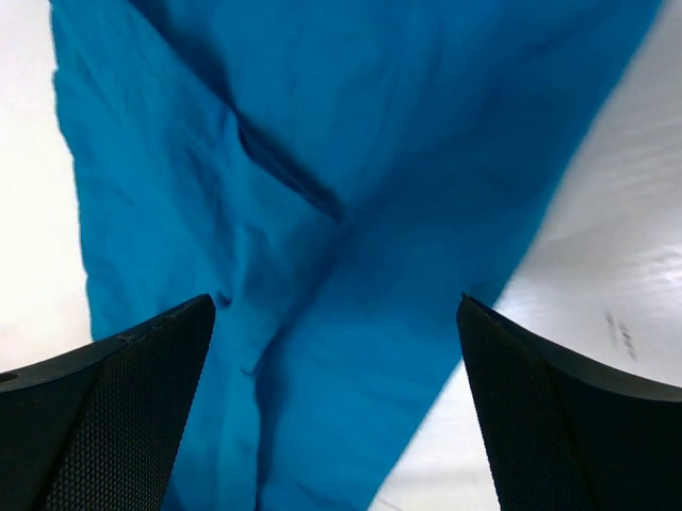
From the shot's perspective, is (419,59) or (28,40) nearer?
(419,59)

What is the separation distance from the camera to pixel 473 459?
20.0 centimetres

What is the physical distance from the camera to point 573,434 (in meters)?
0.07

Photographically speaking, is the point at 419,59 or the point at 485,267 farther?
the point at 485,267

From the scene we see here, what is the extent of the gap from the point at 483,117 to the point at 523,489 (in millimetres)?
109

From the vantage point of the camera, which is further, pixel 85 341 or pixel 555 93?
pixel 85 341

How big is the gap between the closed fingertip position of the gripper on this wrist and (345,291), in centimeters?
3.8

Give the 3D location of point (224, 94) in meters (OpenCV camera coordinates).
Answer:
(-0.050, -0.063, 0.166)

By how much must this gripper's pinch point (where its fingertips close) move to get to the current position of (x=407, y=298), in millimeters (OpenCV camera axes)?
(30, 0, 27)

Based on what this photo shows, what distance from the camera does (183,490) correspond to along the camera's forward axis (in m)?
0.31

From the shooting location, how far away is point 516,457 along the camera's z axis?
97 mm

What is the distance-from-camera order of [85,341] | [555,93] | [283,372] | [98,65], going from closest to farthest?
1. [555,93]
2. [98,65]
3. [283,372]
4. [85,341]

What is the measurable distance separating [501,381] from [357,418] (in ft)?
0.41

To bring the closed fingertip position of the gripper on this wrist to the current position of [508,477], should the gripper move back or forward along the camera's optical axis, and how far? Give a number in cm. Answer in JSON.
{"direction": "back", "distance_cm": 4.8}

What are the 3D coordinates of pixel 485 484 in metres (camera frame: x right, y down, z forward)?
(0.066, 0.114, 0.204)

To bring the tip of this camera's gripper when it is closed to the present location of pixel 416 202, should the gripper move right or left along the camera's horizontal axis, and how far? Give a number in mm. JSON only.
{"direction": "right", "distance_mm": 31}

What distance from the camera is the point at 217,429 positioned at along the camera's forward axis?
0.26 meters

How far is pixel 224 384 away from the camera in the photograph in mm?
243

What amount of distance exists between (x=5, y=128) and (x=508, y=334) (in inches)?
10.98

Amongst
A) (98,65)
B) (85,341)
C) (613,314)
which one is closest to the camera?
(613,314)

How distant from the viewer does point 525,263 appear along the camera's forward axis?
155 millimetres

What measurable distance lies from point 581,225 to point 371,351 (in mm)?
104

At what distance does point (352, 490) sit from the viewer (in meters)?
0.24

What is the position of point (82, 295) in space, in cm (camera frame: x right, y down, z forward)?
(-17.1, 2.7, 26.4)

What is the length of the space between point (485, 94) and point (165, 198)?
0.15m

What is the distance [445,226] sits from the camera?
15.6 centimetres

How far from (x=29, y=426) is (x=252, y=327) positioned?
0.432 ft
